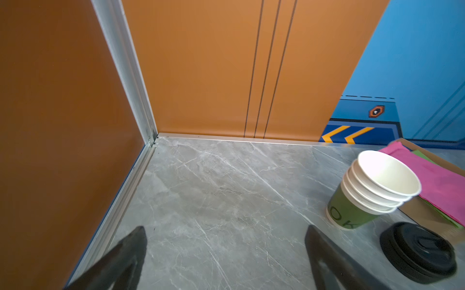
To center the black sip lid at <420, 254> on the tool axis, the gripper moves 0.342 meters right and 0.205 meters down.
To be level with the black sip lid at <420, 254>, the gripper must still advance 0.108 meters.
